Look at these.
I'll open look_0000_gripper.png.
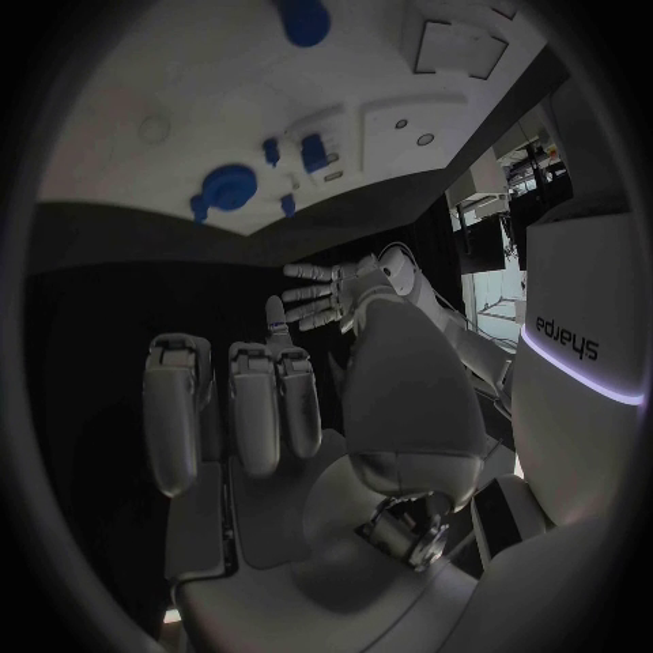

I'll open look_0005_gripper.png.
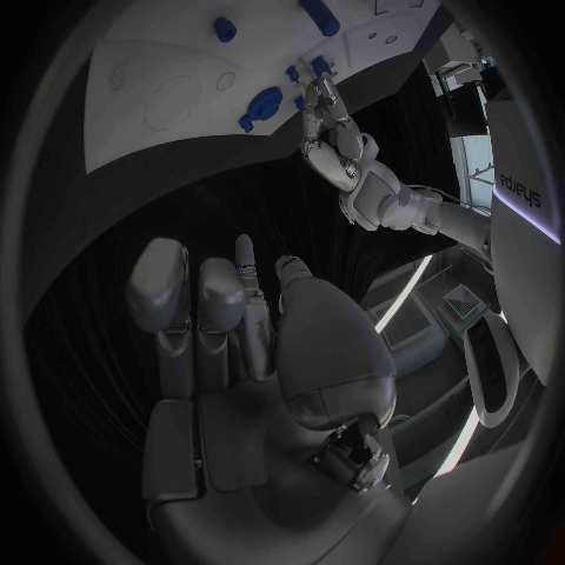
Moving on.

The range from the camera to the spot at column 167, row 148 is 15.5 centimeters.
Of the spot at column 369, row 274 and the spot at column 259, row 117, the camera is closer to the spot at column 259, row 117.
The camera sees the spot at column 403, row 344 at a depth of 169.8 centimeters.
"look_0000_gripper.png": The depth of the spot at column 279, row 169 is 17.4 centimeters.
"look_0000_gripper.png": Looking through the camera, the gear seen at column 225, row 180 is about 14.1 centimeters away.
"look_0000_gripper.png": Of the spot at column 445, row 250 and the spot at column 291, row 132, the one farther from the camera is the spot at column 445, row 250.
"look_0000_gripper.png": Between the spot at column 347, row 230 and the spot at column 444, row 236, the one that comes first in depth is the spot at column 347, row 230.
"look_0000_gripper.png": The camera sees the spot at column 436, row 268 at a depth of 128.0 centimeters.
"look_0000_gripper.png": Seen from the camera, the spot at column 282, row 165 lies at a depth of 16.9 centimeters.
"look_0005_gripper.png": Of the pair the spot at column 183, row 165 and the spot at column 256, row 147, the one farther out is the spot at column 256, row 147.
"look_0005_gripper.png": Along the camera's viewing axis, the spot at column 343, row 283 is 106.7 centimeters out.
